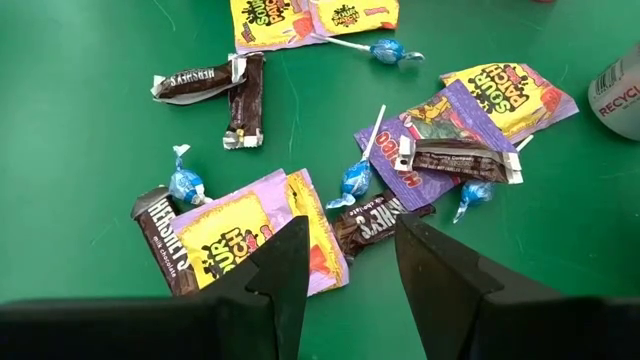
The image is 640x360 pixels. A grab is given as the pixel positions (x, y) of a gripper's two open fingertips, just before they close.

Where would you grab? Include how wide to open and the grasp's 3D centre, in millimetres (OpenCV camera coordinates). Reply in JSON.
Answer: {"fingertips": [[208, 61], [209, 118]], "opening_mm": 56, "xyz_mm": [-87, -71, 261]}

